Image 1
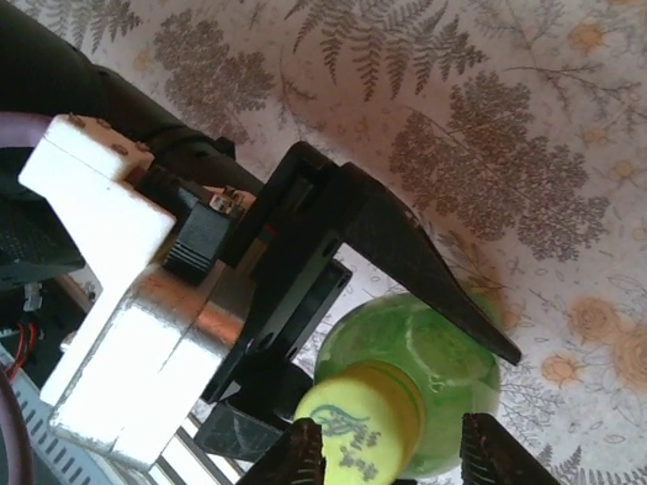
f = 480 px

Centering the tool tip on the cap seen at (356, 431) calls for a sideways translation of 8 millimetres to the left.
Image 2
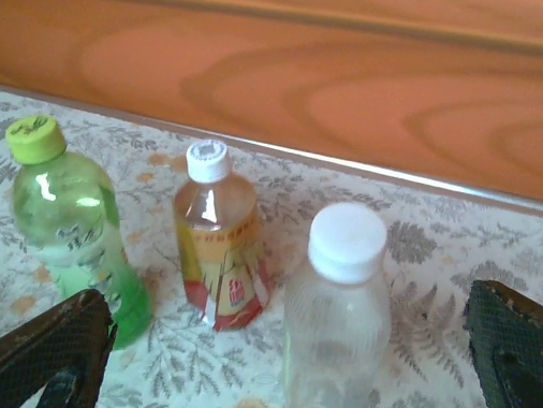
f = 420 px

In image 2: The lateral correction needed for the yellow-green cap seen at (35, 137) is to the left.
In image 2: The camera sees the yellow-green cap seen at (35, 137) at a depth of 244 millimetres.
